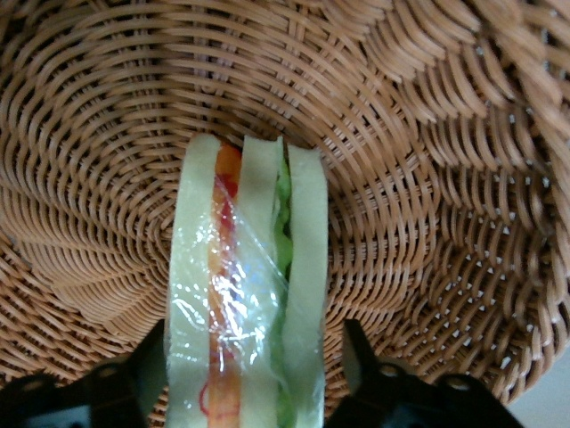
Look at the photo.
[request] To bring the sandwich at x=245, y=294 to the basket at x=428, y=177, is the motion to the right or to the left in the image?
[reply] right
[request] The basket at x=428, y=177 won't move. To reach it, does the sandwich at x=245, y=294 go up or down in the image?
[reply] up
